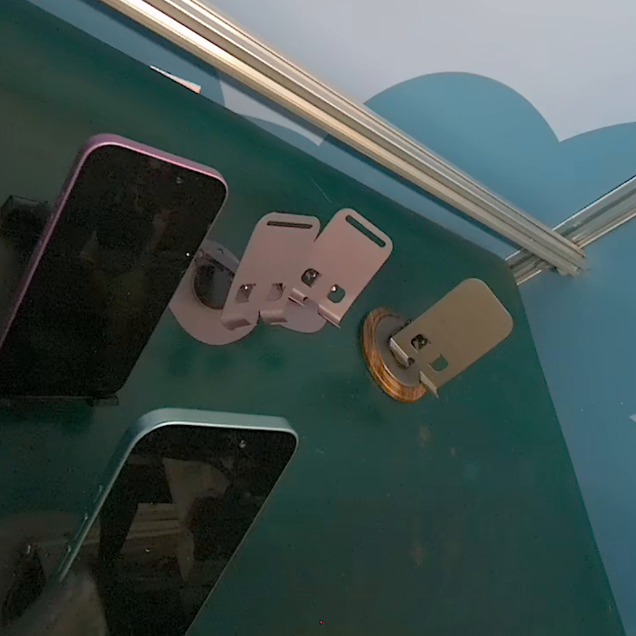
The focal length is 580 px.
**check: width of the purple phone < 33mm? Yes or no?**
No

